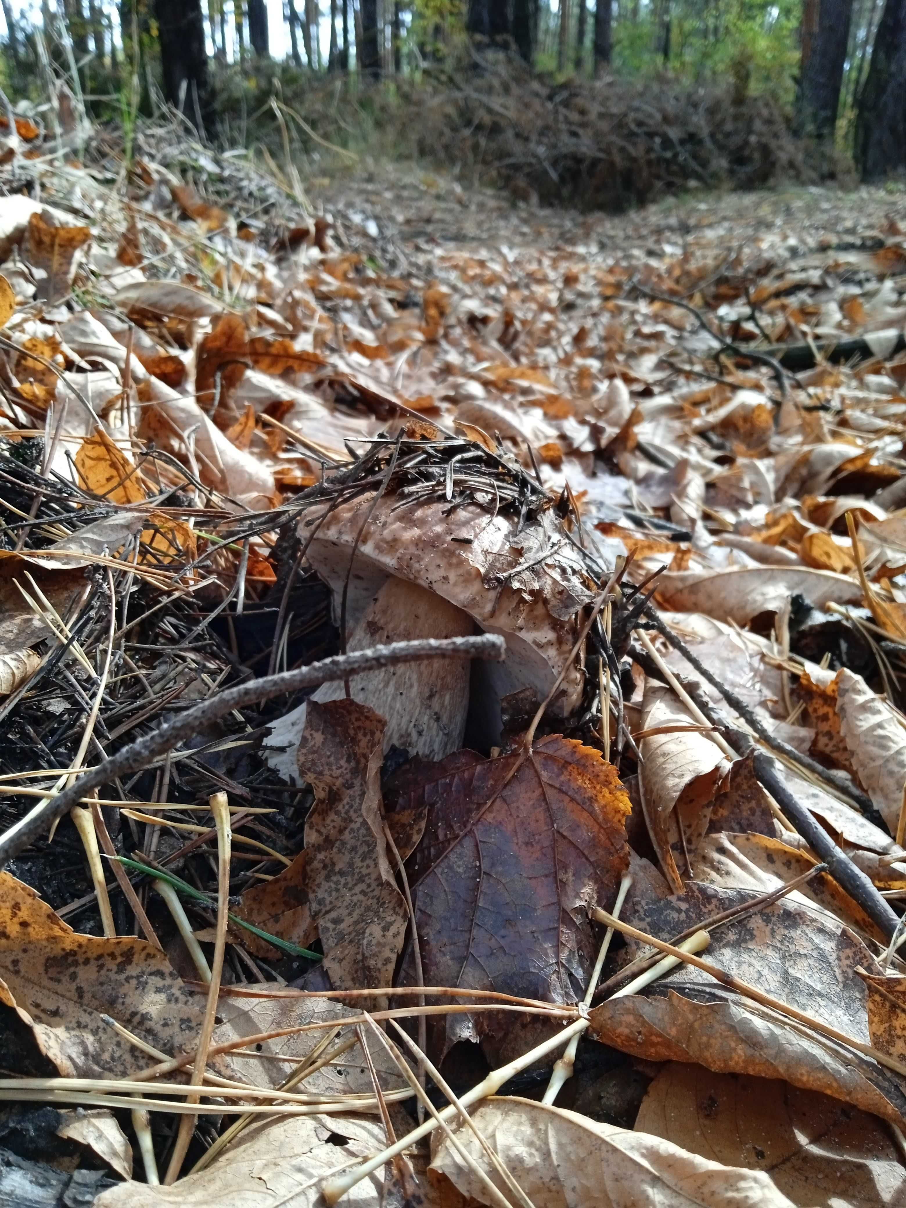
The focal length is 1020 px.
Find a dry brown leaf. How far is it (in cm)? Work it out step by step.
Position in the image: (512, 875)
Edge pixels: (476, 1037), (541, 740)
Apparent span = √((541 − 476)² + (1037 − 740)²) = 304 px
True span ≈ 7.6 cm
Distance = focal length × true span ÷ apparent span = 1020 × 7.6 ÷ 304 = 25.5 cm
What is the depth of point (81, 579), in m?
0.308
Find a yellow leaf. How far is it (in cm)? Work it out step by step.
Position in the image: (108, 470)
Edge pixels: (84, 440), (136, 503)
Apparent span = √((136 − 84)² + (503 − 440)²) = 82 px
True span ≈ 2.8 cm
Distance = focal length × true span ÷ apparent span = 1020 × 2.8 ÷ 82 = 34.8 cm
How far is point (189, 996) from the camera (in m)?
0.226
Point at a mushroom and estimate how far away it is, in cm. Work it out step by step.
Position in the image: (452, 600)
Edge pixels: (307, 516), (580, 685)
Apparent span = √((580 − 307)² + (685 − 516)²) = 321 px
True span ≈ 8.6 cm
Distance = focal length × true span ÷ apparent span = 1020 × 8.6 ÷ 321 = 27.3 cm
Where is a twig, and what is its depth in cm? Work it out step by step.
Position in the image: (214, 981)
Edge pixels: (174, 1180), (225, 796)
Apparent span = √((225 − 174)² + (1180 − 796)²) = 387 px
True span ≈ 8.3 cm
Distance = focal length × true span ÷ apparent span = 1020 × 8.3 ÷ 387 = 21.9 cm
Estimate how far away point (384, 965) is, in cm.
23.8
